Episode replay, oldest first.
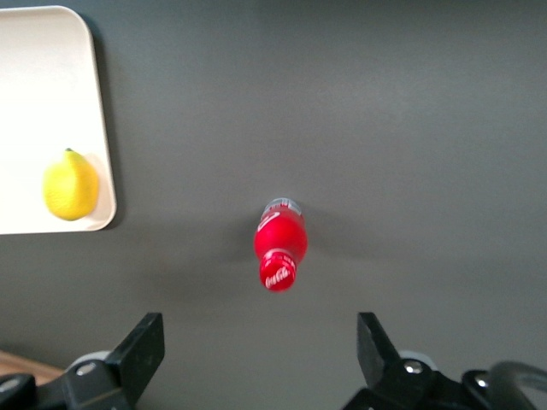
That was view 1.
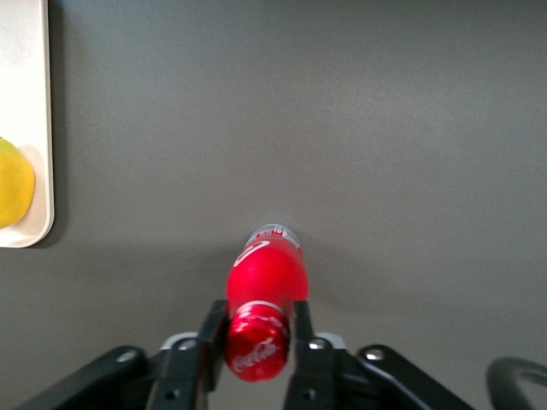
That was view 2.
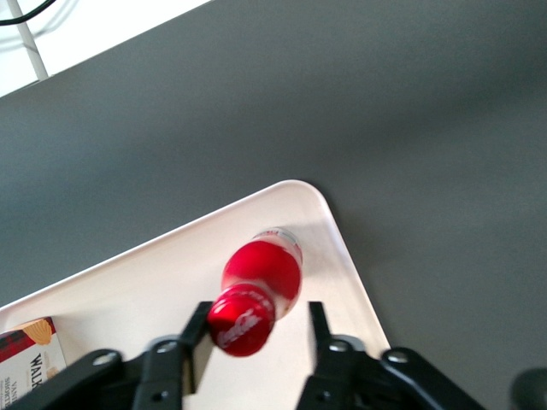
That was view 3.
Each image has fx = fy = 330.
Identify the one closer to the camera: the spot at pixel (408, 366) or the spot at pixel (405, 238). spot at pixel (408, 366)
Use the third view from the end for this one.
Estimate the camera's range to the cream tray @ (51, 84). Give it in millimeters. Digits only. 394
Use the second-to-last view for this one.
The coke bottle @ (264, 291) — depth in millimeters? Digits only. 157
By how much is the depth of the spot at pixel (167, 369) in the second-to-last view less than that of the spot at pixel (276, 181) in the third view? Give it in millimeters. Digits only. 219
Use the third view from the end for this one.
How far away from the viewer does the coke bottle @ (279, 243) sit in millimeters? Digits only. 270
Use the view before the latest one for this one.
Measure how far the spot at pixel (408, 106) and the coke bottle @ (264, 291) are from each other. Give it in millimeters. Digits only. 229
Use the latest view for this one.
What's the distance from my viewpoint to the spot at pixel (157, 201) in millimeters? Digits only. 323
